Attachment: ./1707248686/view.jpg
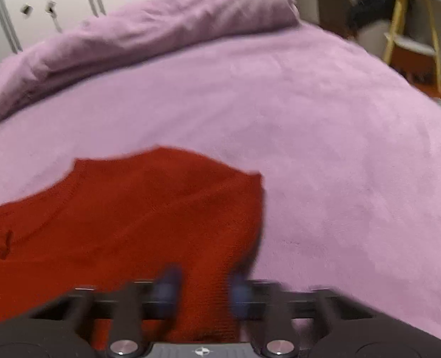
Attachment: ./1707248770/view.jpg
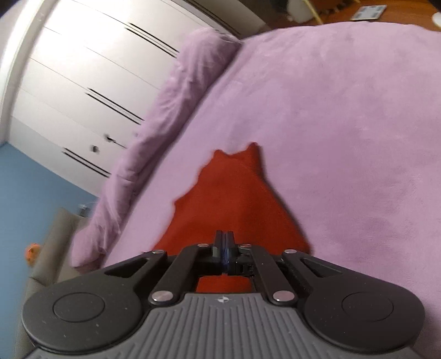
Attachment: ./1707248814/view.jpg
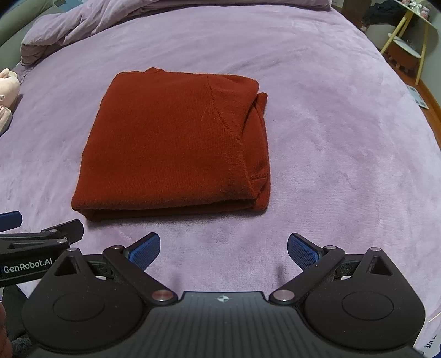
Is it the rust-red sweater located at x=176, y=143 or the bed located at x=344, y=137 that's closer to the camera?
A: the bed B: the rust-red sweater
B
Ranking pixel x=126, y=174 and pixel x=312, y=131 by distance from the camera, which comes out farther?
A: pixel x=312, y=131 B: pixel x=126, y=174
A
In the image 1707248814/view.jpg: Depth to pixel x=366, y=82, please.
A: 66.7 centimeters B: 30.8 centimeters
B
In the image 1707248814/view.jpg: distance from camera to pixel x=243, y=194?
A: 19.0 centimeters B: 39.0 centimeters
A
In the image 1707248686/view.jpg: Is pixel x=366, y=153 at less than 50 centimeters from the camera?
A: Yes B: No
A
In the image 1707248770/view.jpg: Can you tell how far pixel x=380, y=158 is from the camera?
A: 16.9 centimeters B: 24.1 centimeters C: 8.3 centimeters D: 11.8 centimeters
D
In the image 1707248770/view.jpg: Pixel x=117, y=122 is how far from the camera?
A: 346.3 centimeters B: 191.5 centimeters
B
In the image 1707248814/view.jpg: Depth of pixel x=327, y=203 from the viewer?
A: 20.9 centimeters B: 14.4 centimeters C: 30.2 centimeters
A
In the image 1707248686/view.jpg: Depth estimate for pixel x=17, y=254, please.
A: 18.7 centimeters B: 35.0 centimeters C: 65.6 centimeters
A
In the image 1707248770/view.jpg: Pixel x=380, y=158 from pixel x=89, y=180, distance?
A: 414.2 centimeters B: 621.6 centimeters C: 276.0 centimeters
C
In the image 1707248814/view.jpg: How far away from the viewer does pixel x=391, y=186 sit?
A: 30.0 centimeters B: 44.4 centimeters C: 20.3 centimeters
C
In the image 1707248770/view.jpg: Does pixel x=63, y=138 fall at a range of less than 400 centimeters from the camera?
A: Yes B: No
A
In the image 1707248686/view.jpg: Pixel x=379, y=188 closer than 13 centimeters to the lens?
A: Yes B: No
B
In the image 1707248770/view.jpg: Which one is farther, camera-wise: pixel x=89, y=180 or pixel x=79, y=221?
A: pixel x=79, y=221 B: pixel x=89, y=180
B
